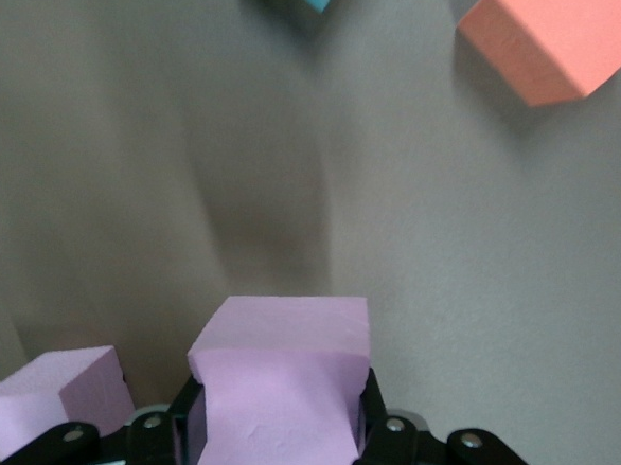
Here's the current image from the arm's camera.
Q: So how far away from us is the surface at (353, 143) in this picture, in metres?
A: 0.246 metres.
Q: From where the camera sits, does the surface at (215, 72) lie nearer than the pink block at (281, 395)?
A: No.
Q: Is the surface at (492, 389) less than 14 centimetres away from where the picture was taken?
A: No.
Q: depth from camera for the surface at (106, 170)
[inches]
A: 10.5 inches.
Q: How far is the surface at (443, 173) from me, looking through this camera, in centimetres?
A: 24.4 centimetres.
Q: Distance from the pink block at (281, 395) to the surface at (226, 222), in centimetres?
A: 15.0 centimetres.
